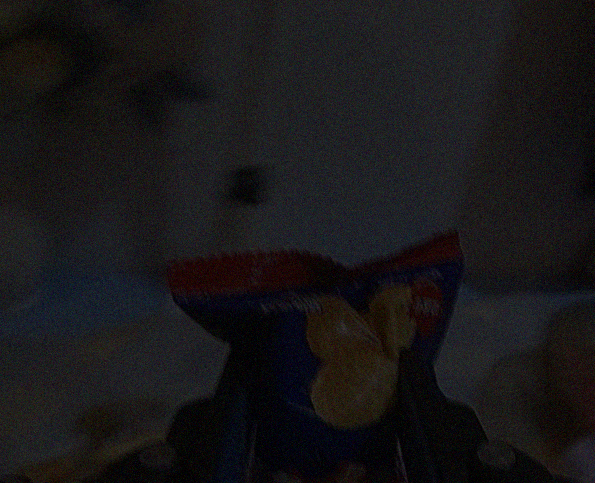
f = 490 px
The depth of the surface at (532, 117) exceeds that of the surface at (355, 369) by 16.3 inches.
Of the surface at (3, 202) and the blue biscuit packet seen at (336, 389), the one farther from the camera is the surface at (3, 202).
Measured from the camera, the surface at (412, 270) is 5.2 inches away.
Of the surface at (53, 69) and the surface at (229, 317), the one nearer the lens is the surface at (229, 317).
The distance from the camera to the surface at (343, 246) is 21.8 inches.
